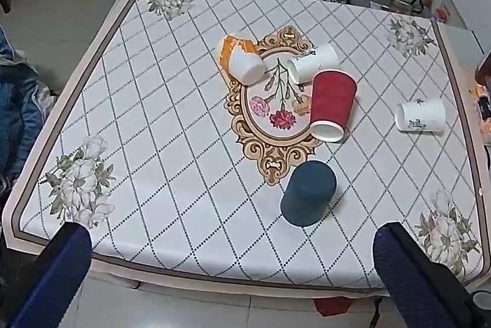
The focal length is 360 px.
Q: I'm curious how wide the red cup near [333, 104] is. In centimeters, please. Tell me briefly.
A: My estimate is 7.5 centimeters.
Q: Which one is deeper in the image, the red cup near [333, 104] or the table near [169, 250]? Tell me briefly.
A: My answer is the red cup.
Q: Pick the farther one: the dark teal cup near [308, 193] or the white printed cup near [313, 63]. Tell me briefly.
A: It's the white printed cup.
Q: What is the maximum extent of the red cup near [333, 104]? In centimeters, please. Tell me briefly.
A: I'd say 13.1 centimeters.
Q: How far apart are the red cup near [333, 104] and the white printed cup near [313, 63] in real space, point to point? In centimeters, please. Tell me briefly.
A: Looks like 11.4 centimeters.
